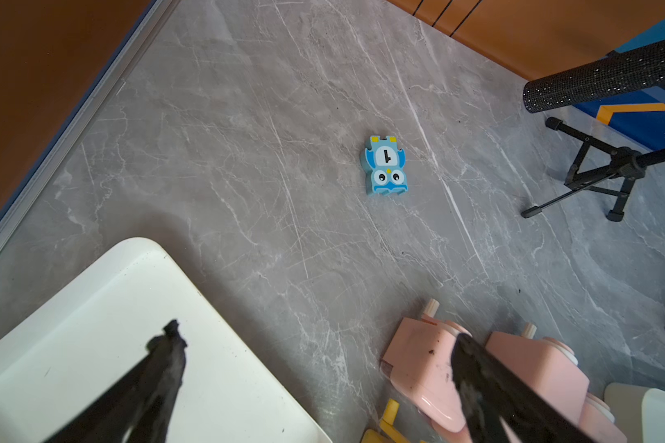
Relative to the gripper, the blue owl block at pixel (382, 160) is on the right.
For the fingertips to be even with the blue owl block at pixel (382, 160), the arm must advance 26.0 cm.
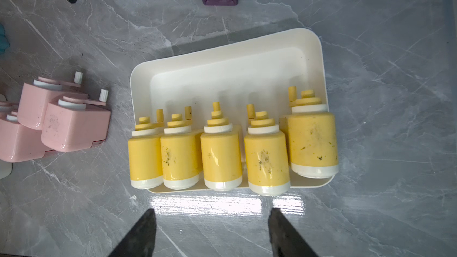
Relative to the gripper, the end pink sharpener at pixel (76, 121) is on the left.
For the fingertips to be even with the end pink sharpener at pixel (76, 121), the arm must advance 17.5 cm.
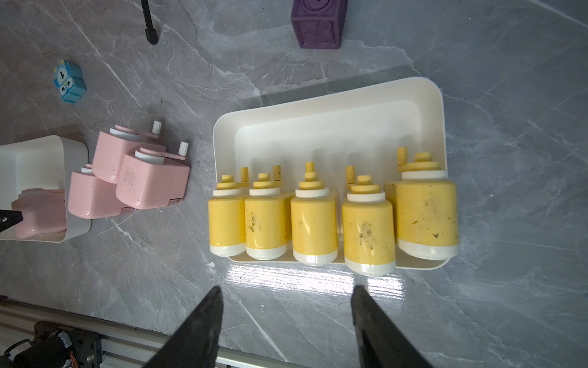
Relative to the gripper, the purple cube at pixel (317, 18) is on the right.
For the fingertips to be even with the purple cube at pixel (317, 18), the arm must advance 21.8 cm.
